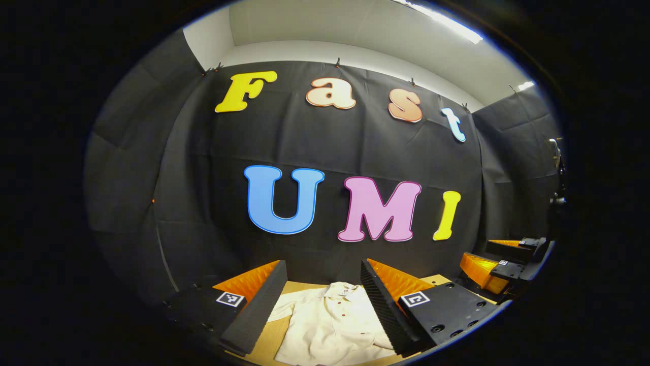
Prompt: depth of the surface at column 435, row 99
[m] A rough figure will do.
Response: 0.68

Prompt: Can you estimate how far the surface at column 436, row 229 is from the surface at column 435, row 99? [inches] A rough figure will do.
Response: 33

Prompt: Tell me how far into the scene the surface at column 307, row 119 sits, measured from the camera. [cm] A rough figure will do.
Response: 64

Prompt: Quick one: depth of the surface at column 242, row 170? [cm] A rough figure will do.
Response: 63

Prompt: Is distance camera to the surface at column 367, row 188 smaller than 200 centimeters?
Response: Yes

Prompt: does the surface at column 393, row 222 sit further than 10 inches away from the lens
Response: Yes

